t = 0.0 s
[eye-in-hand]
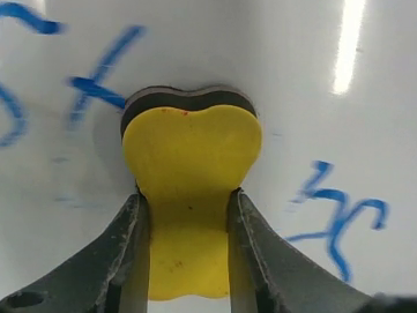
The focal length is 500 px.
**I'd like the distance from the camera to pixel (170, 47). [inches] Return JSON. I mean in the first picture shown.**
{"result_in": 5.3}

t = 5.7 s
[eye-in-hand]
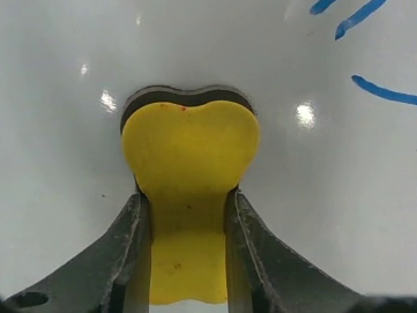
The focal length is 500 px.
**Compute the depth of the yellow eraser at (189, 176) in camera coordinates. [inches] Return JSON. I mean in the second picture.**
{"result_in": 5.5}

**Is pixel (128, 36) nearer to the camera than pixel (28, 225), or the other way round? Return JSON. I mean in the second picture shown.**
{"result": "pixel (128, 36)"}

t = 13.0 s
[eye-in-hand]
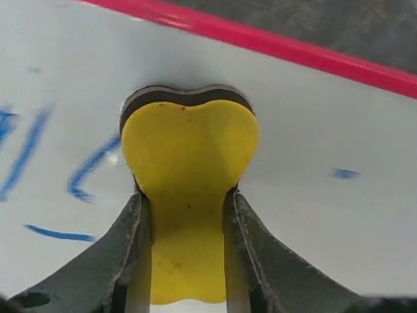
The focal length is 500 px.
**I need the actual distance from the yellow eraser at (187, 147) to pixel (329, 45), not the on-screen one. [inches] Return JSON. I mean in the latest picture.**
{"result_in": 9.8}

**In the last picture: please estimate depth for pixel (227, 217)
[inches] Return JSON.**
{"result_in": 5.3}

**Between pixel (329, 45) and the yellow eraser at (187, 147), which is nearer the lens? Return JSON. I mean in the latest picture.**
{"result": "yellow eraser at (187, 147)"}

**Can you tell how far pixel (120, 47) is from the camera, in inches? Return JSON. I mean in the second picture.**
{"result_in": 5.5}

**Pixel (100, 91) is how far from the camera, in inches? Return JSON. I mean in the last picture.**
{"result_in": 6.5}

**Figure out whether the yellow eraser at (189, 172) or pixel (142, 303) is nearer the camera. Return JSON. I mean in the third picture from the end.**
{"result": "pixel (142, 303)"}

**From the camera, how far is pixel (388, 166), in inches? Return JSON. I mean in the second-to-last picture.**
{"result_in": 6.2}

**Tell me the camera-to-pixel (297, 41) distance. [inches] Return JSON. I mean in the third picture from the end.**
{"result_in": 5.6}

